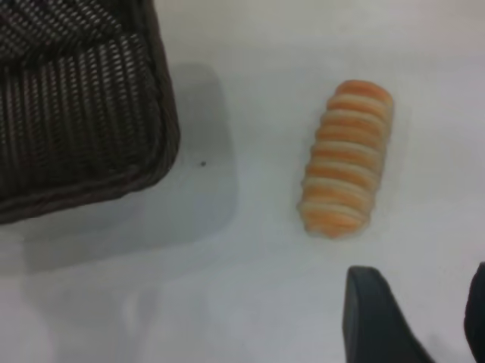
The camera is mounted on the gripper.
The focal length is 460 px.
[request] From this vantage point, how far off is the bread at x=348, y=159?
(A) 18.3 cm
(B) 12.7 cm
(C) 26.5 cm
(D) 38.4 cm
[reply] D
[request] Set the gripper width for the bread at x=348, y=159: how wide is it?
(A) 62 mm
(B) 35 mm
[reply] A
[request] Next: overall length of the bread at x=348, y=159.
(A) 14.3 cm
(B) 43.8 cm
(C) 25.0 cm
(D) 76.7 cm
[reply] A
